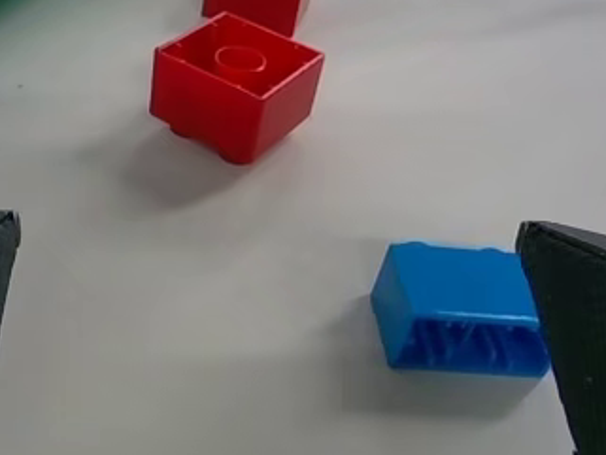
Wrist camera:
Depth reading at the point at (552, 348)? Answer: 99 mm
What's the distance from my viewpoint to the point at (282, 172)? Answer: 191 mm
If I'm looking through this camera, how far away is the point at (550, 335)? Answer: 100 mm
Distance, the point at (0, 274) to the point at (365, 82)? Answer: 159 mm
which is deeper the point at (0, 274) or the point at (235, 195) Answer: the point at (235, 195)
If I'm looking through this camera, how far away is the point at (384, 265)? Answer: 157 mm
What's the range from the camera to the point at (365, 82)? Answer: 233 mm
